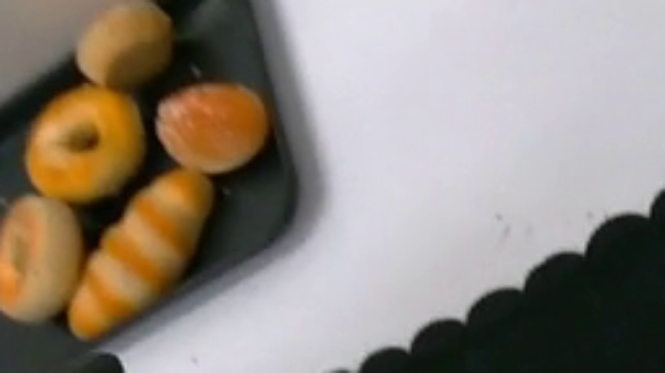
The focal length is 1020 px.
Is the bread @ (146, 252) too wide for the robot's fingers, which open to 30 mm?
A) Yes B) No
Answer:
A
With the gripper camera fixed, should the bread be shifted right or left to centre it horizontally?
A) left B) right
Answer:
B
